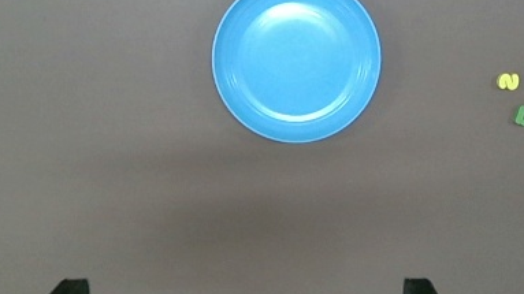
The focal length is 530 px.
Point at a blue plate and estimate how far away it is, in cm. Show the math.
Position in the image: (297, 48)
Endpoints: (237, 118), (355, 0)
Span in the image = sqrt((355 - 237)**2 + (118 - 0)**2) = 167 px
True span ~ 19.7 cm
Distance from the camera = focal length * true span / span in the image = 530 * 19.7 / 167 = 62.5 cm
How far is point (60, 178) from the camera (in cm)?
65.8
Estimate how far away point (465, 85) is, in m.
0.659
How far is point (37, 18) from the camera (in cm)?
63.2
